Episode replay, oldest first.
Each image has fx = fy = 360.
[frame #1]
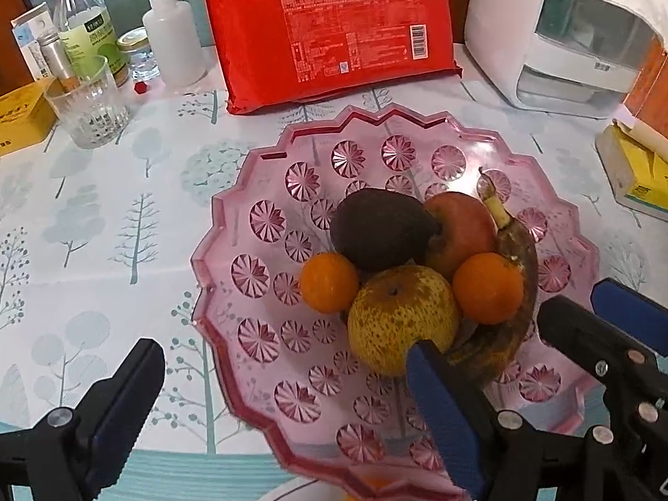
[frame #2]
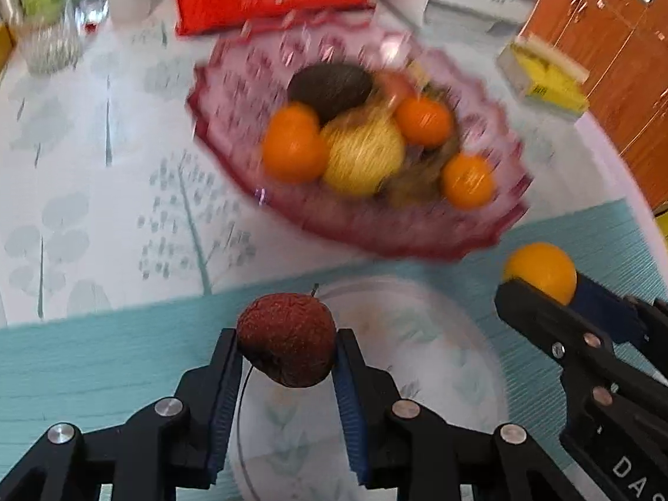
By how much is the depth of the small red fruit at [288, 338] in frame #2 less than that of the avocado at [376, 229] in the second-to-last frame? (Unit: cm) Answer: 11.0 cm
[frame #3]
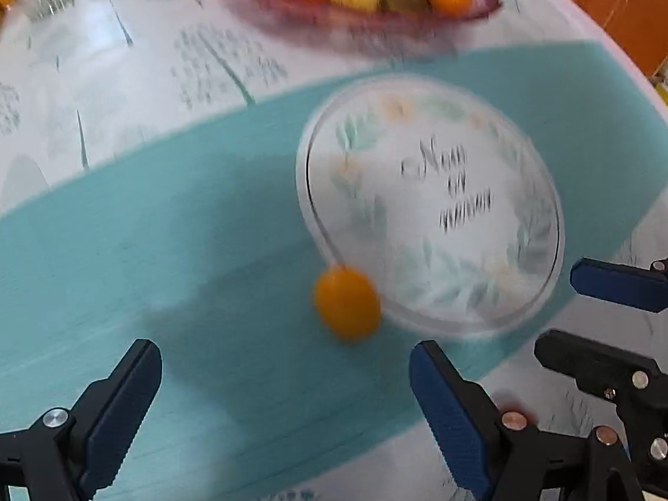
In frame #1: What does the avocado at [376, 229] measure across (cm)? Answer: Around 6.3 cm
